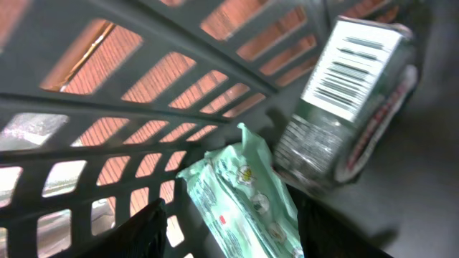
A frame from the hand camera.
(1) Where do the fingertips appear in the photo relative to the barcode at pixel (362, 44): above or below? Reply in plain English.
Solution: In the photo, the fingertips are below the barcode at pixel (362, 44).
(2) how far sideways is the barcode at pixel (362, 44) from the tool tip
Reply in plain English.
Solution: Approximately 46 mm to the right.
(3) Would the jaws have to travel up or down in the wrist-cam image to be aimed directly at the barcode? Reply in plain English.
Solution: It's up.
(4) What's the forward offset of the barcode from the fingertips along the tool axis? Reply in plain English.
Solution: Estimated 13 mm.
